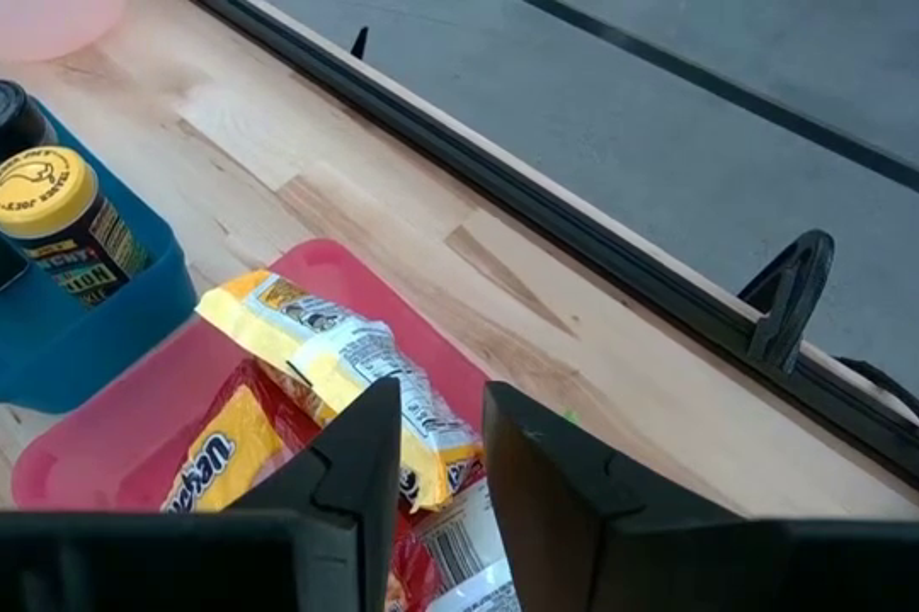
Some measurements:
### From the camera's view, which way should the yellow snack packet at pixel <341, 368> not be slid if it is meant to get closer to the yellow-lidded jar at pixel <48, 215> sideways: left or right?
right

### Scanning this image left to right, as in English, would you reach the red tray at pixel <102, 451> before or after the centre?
before

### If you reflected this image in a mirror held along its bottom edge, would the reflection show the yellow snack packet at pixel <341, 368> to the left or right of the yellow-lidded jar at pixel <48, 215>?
right

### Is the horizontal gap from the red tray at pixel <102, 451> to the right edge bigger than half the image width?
yes

